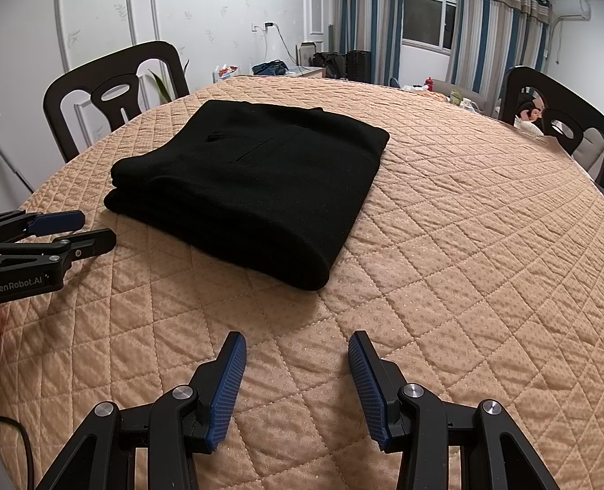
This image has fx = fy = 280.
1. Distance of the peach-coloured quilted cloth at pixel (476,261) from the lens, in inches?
I'd estimate 6.3in.
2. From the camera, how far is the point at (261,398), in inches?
Depth: 4.0in.
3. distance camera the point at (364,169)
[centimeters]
I'd say 19.4cm.
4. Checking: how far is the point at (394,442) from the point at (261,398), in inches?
Around 2.5in.
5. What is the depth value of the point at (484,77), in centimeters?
Roughly 278.5cm.
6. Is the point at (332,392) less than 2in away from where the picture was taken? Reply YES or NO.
NO
